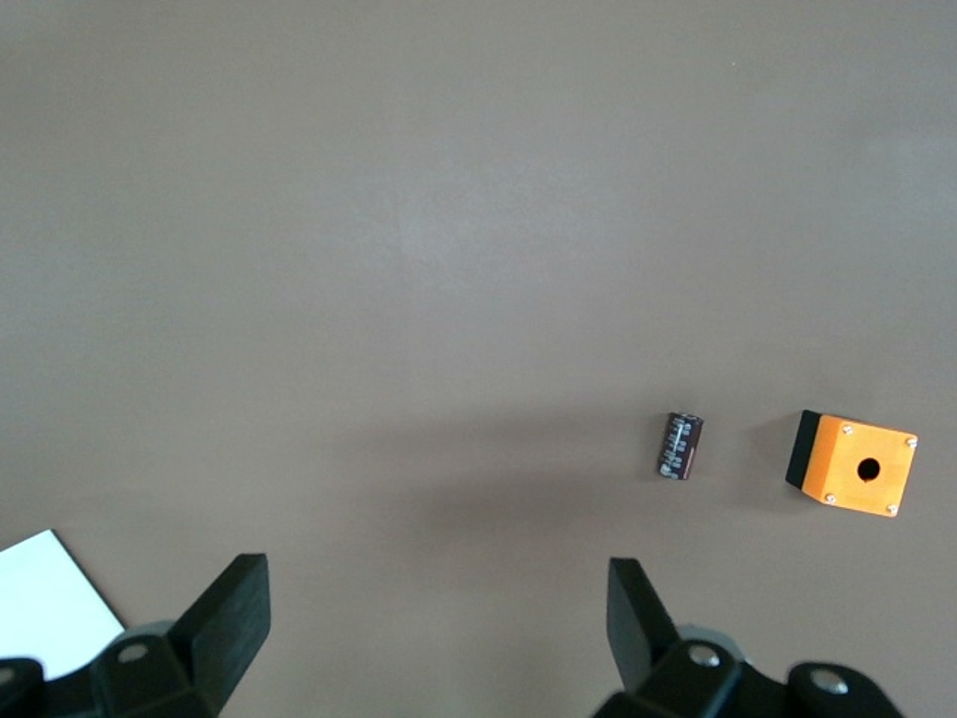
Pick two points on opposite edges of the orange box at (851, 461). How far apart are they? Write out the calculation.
Actual span ~ 7.8 cm
Edge pixels: (841, 506), (860, 423)
Span in pixels = sqrt((860 - 841)**2 + (506 - 423)**2) = 85 px
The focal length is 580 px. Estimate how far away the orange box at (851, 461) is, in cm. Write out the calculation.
Depth = focal length * actual span / span in pixels = 580 * 7.8 / 85 = 53.2 cm
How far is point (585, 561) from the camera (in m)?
0.591
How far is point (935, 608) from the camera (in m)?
0.593
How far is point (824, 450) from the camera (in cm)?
53.3
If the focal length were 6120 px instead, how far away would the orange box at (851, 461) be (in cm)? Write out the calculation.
Depth = focal length * actual span / span in pixels = 6120 * 7.8 / 85 = 561.6 cm
